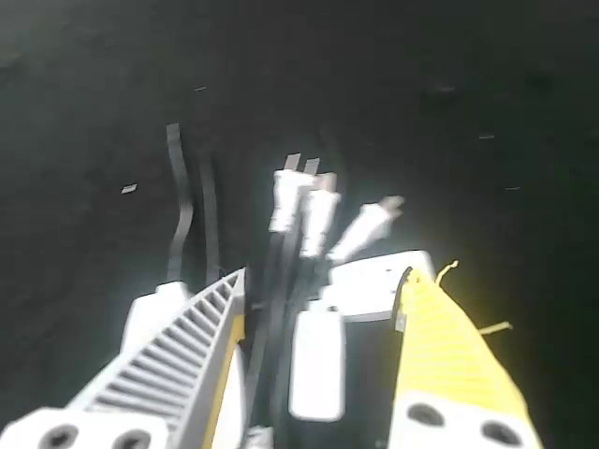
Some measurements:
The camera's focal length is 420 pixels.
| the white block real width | 1.0 inches |
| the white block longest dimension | 2.2 inches |
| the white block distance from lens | 7.9 inches |
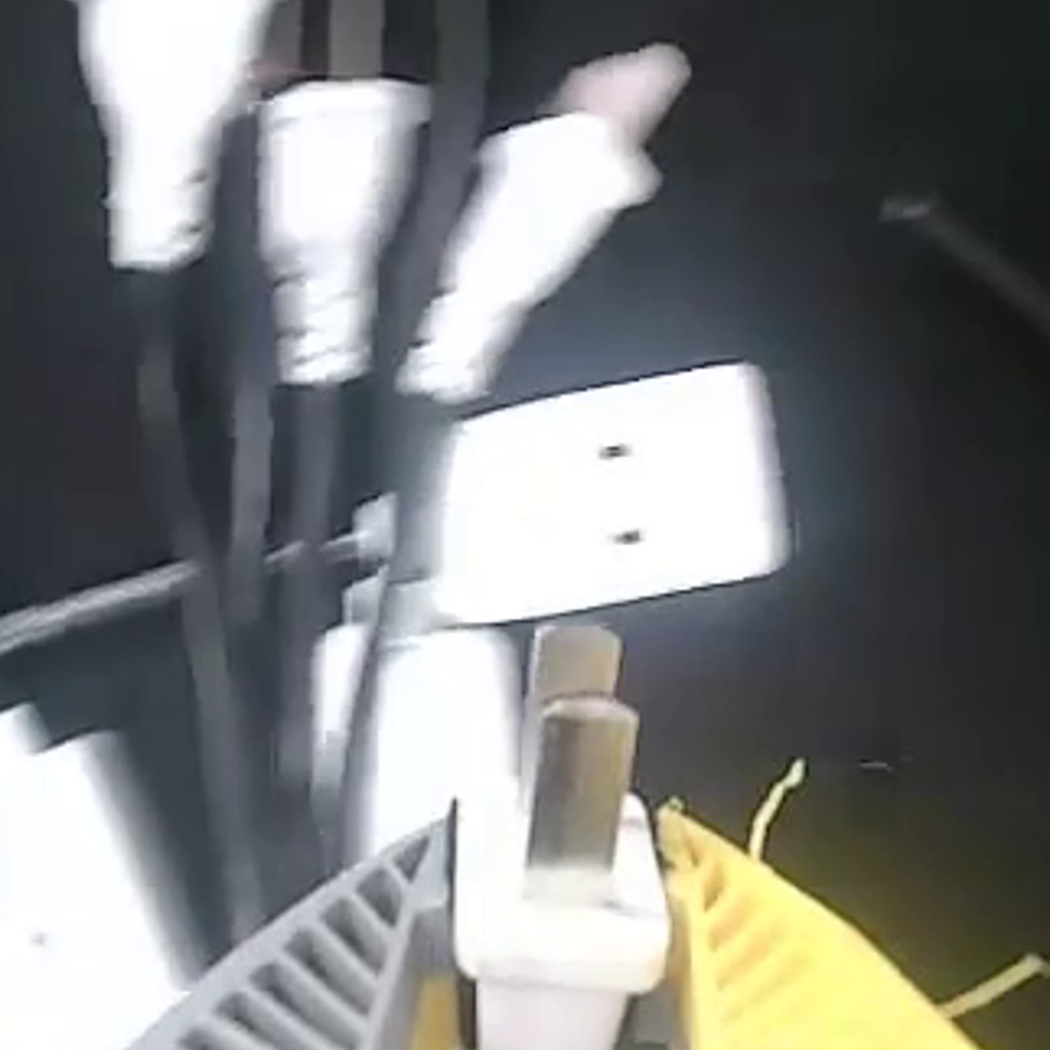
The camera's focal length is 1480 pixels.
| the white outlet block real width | 1.2 inches |
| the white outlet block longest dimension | 2.1 inches |
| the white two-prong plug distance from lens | 4.5 inches |
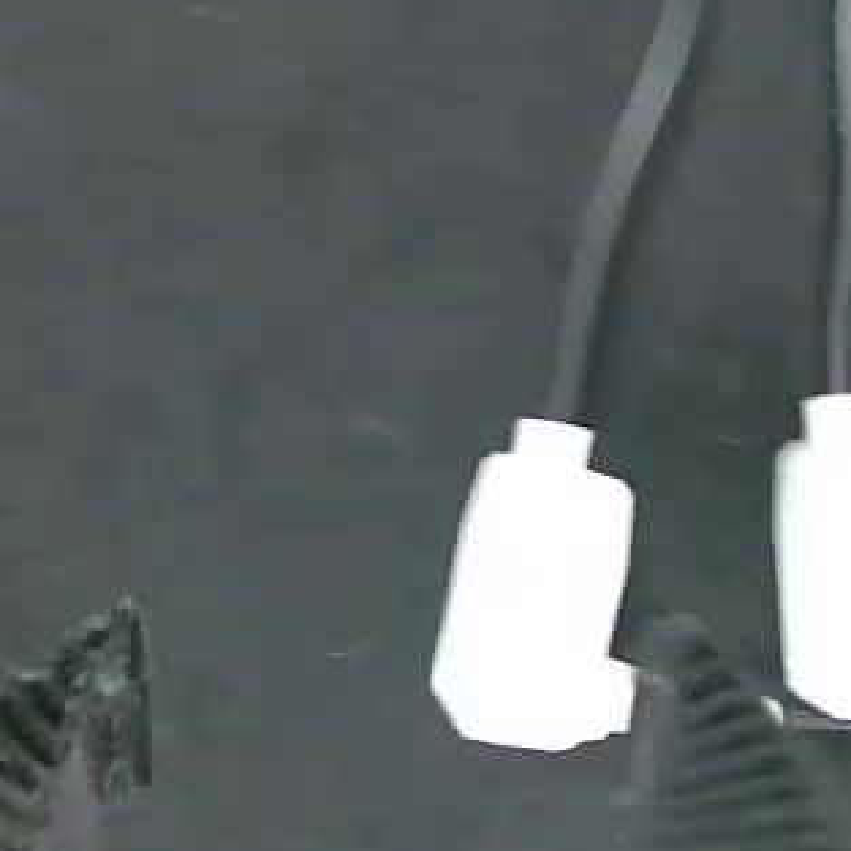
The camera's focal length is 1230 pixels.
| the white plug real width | 1.2 inches |
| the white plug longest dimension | 2.3 inches |
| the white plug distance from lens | 8.5 inches |
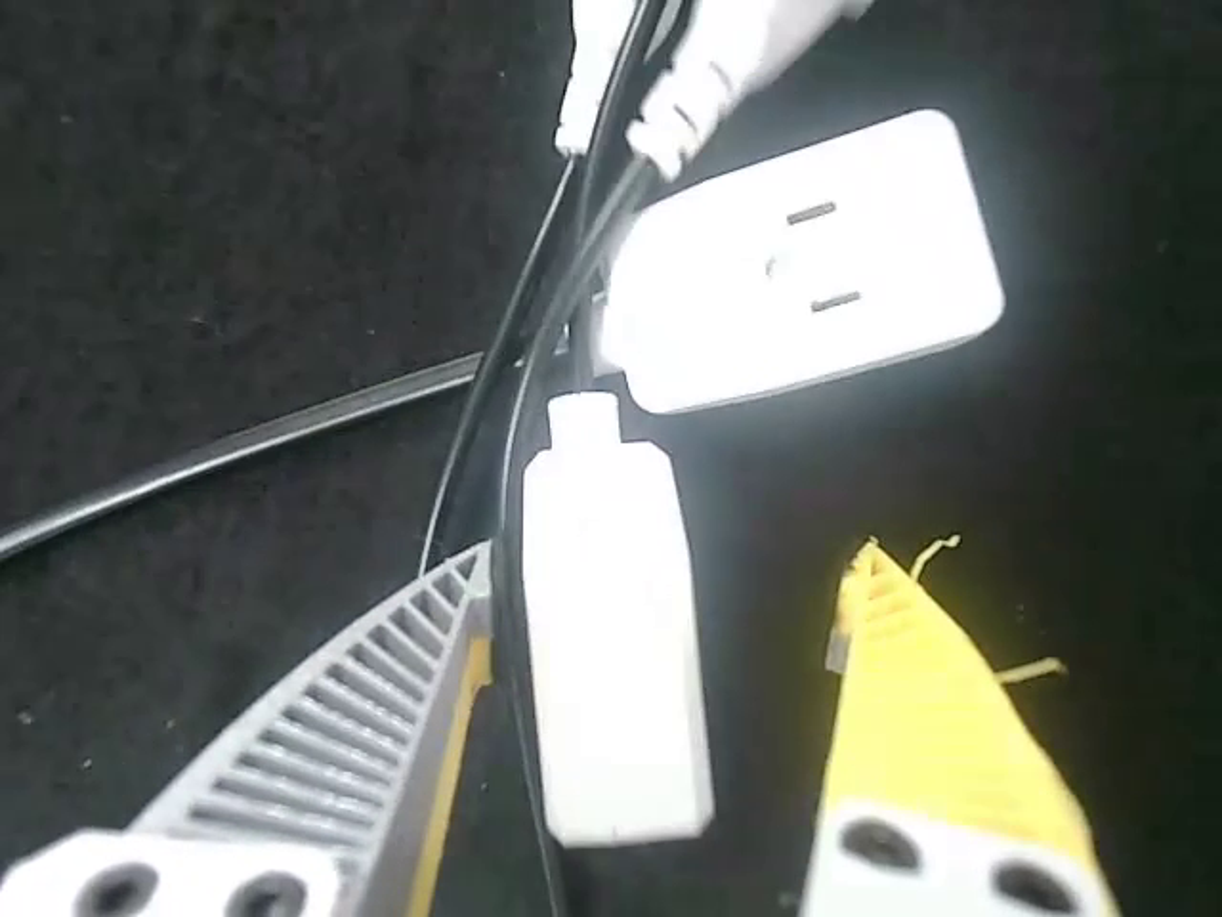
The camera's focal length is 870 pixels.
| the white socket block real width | 1.2 inches |
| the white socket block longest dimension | 2.0 inches |
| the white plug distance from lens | 4.1 inches |
